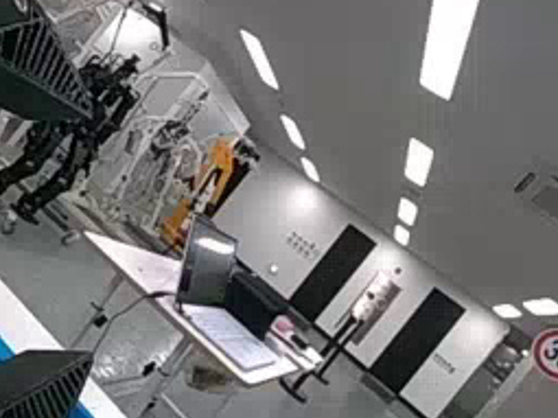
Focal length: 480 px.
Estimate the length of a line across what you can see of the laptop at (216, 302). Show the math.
Physical size ≈ 37.3 cm
Edge pixels: (190, 226), (240, 369)
Size in pixels = √((240 - 190)² + (369 - 226)²) = 151 px
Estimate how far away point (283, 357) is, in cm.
152.9
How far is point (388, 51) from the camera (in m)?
3.739
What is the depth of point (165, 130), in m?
4.403
